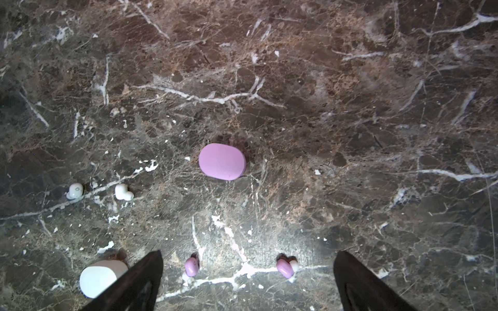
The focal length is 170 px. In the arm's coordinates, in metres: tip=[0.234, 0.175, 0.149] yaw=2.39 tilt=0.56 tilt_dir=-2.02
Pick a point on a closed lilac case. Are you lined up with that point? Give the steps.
Closed lilac case: pixel (222, 161)
Going straight down, the gripper lands at: (263, 208)
Offset right in the image ≈ -0.048 m
Offset up in the image ≈ 0.058 m
Image right, in the arm's axes = (cos(yaw), sin(yaw)) = (cos(2.39), sin(2.39)) = (-0.731, 0.683)
Image up, in the arm's axes = (-sin(yaw), cos(yaw)) = (-0.683, -0.731)
Move = offset right × image right + offset up × image up = -0.048 × (-0.731, 0.683) + 0.058 × (-0.683, -0.731) = (-0.005, -0.075) m
Target = tip + move = (0.234, 0.175) + (-0.005, -0.075) = (0.229, 0.100) m
Length of the move = √((-0.005)² + (-0.075)²) = 0.075 m
Lined up (within 0.02 m)? 0.075 ≥ 0.02, so no
